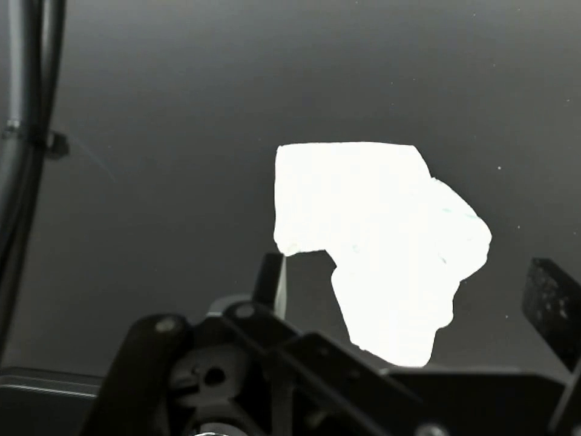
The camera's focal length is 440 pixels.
Q: which is nearer, pixel 504,29 or pixel 71,68
Tell me briefly.
A: Pixel 504,29, by the look of it.
Q: which is nearer, pixel 271,407 or pixel 78,129
Tell me briefly.
A: Pixel 271,407, by the look of it.
Q: which is nearer, pixel 293,212 or pixel 177,291
Tell me briefly.
A: Pixel 293,212, by the look of it.
Q: Check: pixel 88,175 nearer than 1 m to camera? True or false?
A: true
